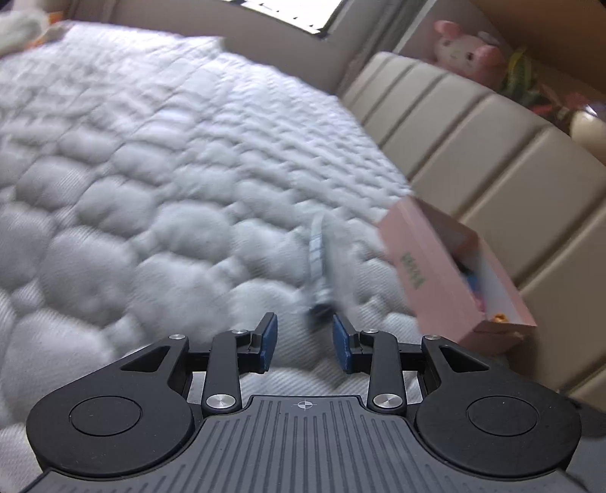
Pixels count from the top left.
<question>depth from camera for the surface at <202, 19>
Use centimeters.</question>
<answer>136.2 cm</answer>
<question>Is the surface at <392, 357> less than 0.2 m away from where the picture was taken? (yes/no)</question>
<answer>yes</answer>
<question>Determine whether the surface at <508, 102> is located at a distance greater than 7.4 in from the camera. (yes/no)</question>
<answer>yes</answer>
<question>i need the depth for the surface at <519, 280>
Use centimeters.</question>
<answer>35.3 cm</answer>
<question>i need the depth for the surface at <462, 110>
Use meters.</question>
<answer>0.540 m</answer>
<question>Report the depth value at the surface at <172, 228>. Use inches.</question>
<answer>8.2 in</answer>
